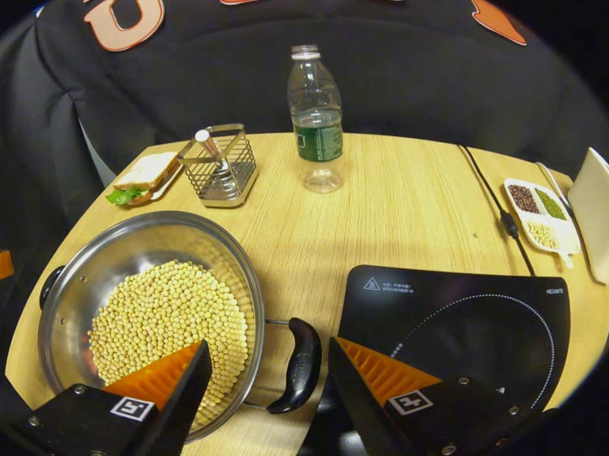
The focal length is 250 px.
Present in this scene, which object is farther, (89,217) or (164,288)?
(89,217)

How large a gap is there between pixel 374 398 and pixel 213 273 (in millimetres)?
218

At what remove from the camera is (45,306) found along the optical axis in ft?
0.538

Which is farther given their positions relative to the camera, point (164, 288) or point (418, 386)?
point (164, 288)

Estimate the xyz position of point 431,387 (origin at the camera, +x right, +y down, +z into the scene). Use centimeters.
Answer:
(5.6, 6.9, 7.4)

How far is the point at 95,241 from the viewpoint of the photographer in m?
0.227

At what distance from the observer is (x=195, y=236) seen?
24.3cm

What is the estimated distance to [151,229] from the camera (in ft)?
0.805

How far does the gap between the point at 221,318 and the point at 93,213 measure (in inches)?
18.07

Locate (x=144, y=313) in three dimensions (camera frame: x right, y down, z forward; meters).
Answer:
(-0.176, 0.106, 0.228)

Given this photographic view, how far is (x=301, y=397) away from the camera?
0.145 metres

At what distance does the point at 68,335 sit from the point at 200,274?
7.82 inches

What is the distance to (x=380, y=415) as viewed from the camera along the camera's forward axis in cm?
6.8

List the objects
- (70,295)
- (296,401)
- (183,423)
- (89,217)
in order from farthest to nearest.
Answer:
(89,217) > (70,295) > (296,401) > (183,423)

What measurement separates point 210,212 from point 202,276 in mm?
151

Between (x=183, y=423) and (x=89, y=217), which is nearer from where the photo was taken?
(x=183, y=423)

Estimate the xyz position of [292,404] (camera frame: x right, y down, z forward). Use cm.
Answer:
(-0.2, 14.3, 14.2)

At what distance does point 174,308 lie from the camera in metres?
0.233

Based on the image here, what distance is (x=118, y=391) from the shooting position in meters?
0.062

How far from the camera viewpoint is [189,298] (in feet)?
0.785

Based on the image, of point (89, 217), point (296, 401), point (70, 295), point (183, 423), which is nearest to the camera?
point (183, 423)

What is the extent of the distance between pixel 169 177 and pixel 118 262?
0.243 metres

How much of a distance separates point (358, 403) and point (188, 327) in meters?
0.197
